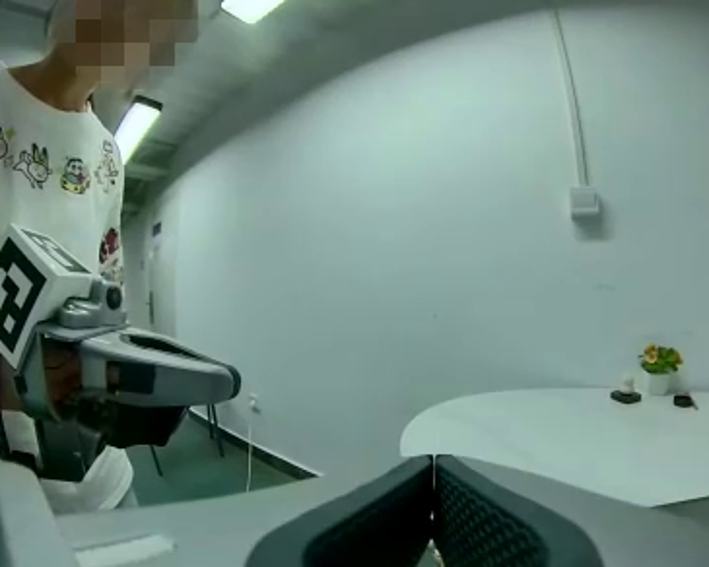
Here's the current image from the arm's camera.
**In terms of distance from the camera, by what margin does the spot at pixel (226, 474) exceed the small plant @ (661, 360)? I need it in m.**
Around 1.145 m deeper.

**Of the spot at pixel (181, 307) and the spot at pixel (603, 212), which one is farther from the camera?**
Looks like the spot at pixel (181, 307).

**How far into the scene is the spot at pixel (494, 202), counting from the camera? I need it in m.**
Roughly 0.886 m from the viewpoint.

**Quick one: depth of the spot at pixel (284, 408)? I need it in m.**
The camera is 1.569 m from the spot at pixel (284, 408).

**If you measured straight from the small plant @ (661, 360) to the spot at pixel (181, 307) with a ruler, what would you get? I need it in m.**
About 3.064 m, straight-line.

**What distance separates the spot at pixel (319, 334) from the spot at pixel (603, 212)? I need it in m.**
Around 1.220 m.

